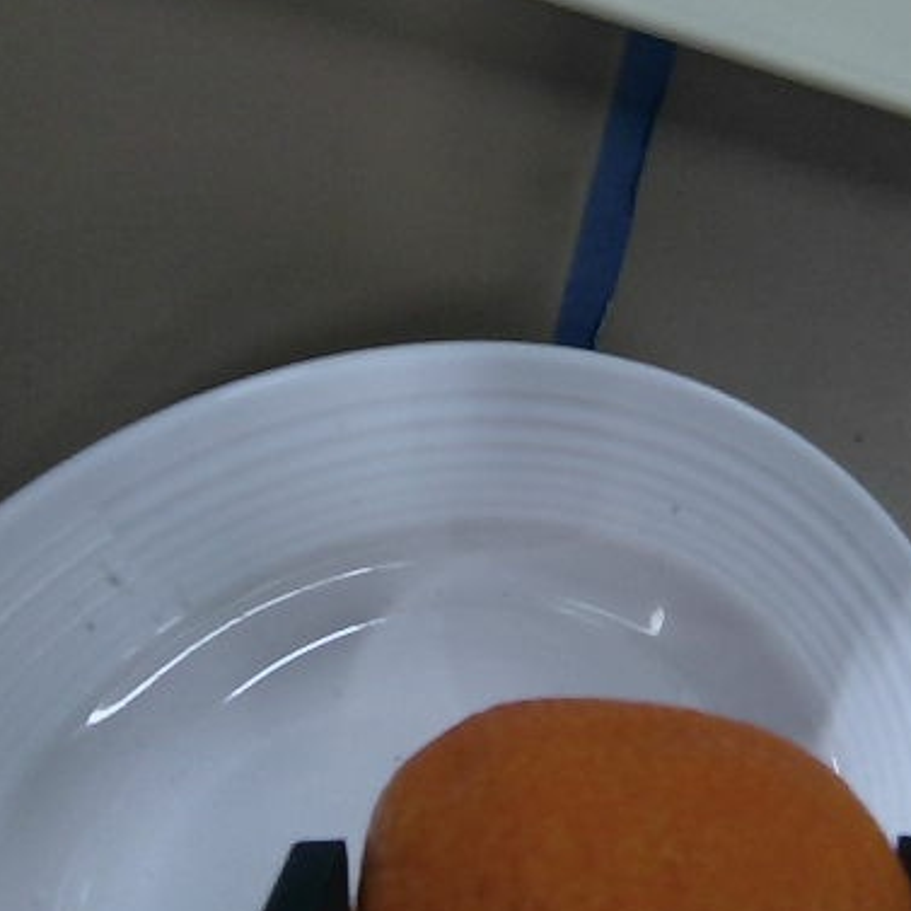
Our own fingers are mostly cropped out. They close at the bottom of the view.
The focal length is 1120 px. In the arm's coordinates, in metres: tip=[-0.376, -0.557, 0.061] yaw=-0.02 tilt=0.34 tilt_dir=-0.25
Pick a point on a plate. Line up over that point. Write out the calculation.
Plate: at (30, 808)
Going straight down, the gripper lands at: (484, 719)
Error right in the image ~ -0.080 m
Error up in the image ~ 0.007 m, after correcting for the viewing angle (in raw pixels, the point is below the landing spot)
Image right, in the arm's axes = (cos(yaw), sin(yaw)) = (cos(-0.02), sin(-0.02)) = (1.000, -0.020)
Image up, in the arm's axes = (-sin(yaw), cos(yaw)) = (0.020, 1.000)
Move = error right * image right + error up * image up = -0.080 * (1.000, -0.020) + 0.007 * (0.020, 1.000) = (-0.080, 0.009) m
New position = tip + move = (-0.376, -0.557) + (-0.080, 0.009) = (-0.456, -0.548) m
Length of the move = sqrt((-0.080)**2 + 0.009**2) = 0.081 m
Lined up before the move (within 0.02 m)? 0.081 >= 0.02, so no
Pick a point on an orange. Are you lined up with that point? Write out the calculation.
Orange: at (627, 880)
Going straight down, the gripper lands at: (484, 719)
Error right in the image ~ -0.010 m, after correcting for the viewing angle (in raw pixels, the point is right of the landing spot)
Error up in the image ~ 0.019 m, after correcting for the viewing angle (in raw pixels, the point is below the landing spot)
Image right, in the arm's axes = (cos(yaw), sin(yaw)) = (cos(-0.02), sin(-0.02)) = (1.000, -0.020)
Image up, in the arm's axes = (-sin(yaw), cos(yaw)) = (0.020, 1.000)
Move = error right * image right + error up * image up = -0.010 * (1.000, -0.020) + 0.019 * (0.020, 1.000) = (-0.010, 0.019) m
New position = tip + move = (-0.376, -0.557) + (-0.010, 0.019) = (-0.386, -0.538) m
Length of the move = sqrt((-0.010)**2 + 0.019**2) = 0.021 m
Lined up (within 0.02 m)? 0.021 >= 0.02, so no
